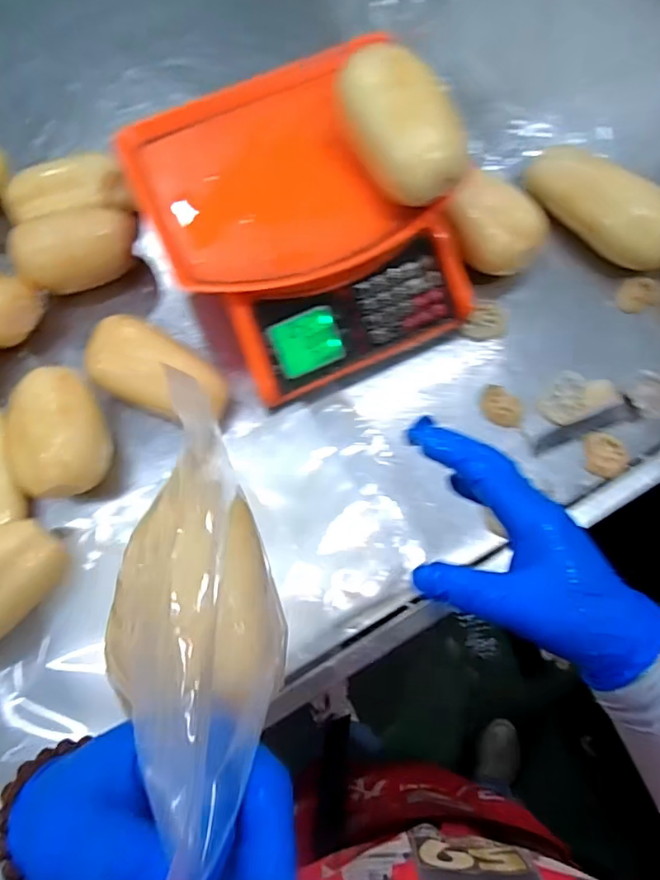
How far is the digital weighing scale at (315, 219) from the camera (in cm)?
55.1
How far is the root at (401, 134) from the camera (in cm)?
48.2
